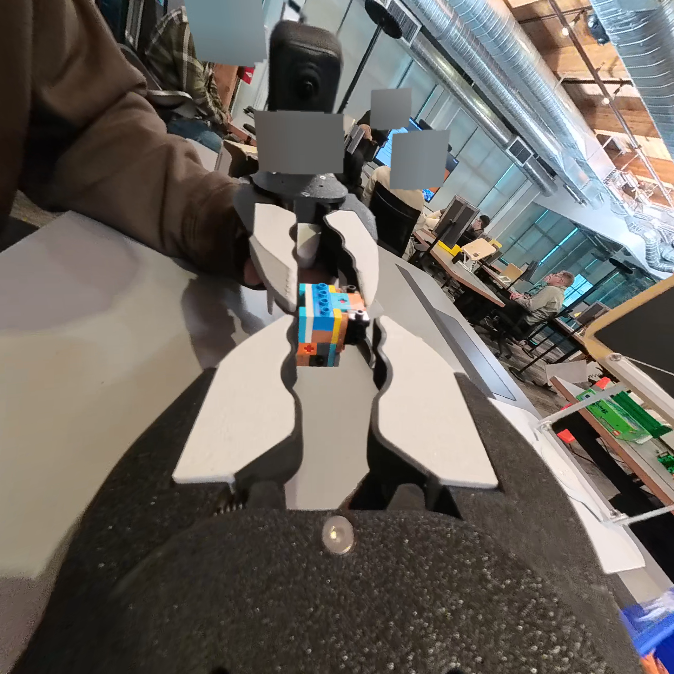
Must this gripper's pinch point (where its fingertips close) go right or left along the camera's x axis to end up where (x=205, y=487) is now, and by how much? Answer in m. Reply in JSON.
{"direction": "left", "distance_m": 0.028}

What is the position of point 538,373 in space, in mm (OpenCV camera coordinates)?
(3127, 569, 4385)

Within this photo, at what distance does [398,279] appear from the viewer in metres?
0.701

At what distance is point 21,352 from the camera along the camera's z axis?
0.162 metres

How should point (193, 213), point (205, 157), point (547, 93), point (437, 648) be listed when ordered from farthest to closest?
point (547, 93)
point (205, 157)
point (193, 213)
point (437, 648)

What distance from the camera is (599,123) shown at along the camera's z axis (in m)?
4.403

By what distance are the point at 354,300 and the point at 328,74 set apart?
0.147 m

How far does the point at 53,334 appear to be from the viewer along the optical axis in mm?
177

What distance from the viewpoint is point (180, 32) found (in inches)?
55.48

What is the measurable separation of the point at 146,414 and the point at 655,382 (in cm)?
58.4

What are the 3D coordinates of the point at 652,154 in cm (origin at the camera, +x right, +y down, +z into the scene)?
(463.7, -268.1, 415.7)

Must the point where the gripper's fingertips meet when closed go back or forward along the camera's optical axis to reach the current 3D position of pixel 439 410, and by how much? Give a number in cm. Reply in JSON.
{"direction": "back", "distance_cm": 6.5}

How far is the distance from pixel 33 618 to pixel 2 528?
37mm

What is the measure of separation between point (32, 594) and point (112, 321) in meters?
0.155

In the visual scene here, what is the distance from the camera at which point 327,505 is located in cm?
19.3

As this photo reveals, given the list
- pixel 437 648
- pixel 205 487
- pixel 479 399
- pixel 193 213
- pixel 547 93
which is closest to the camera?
pixel 437 648

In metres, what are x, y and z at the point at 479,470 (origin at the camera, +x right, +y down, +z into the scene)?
(0.033, 0.031, 0.065)

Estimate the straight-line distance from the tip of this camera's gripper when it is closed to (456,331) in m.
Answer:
0.576

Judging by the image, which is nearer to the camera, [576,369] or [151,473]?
[151,473]

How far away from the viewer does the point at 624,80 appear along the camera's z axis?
3412mm

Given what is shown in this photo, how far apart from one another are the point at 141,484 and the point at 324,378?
22.9cm

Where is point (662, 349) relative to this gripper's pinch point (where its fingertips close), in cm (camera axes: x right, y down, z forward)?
(45.3, 2.6, 24.9)

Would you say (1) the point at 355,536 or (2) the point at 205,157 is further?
(2) the point at 205,157

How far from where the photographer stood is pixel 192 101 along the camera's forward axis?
417 millimetres

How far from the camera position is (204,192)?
11.18 inches

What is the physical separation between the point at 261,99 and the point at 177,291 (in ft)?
17.401
